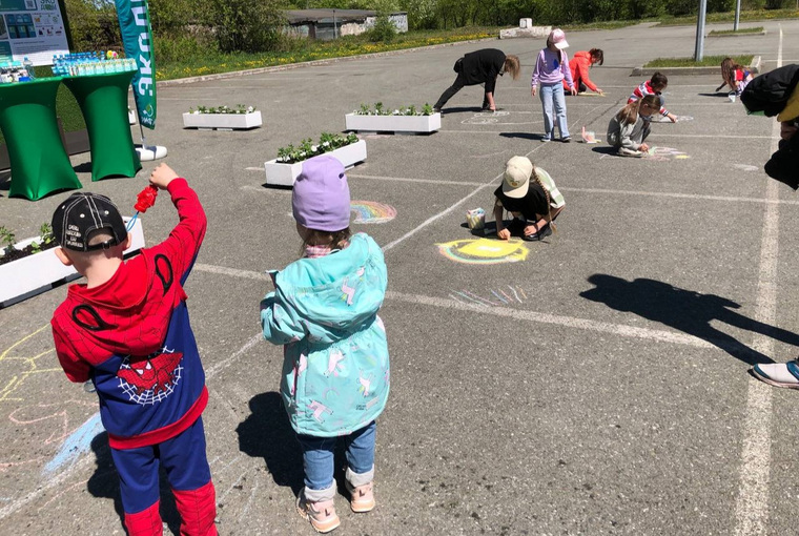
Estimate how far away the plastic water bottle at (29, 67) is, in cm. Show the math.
Opposite edges: (25, 56), (33, 79)
Real size: about 36.2 cm
Size in pixels = sqrt((33 - 25)^2 + (79 - 56)^2) = 24 px
Focal length: about 640 px
Depth = focal length * real size / size in pixels = 640 * 36.2 / 24 = 965.3 cm
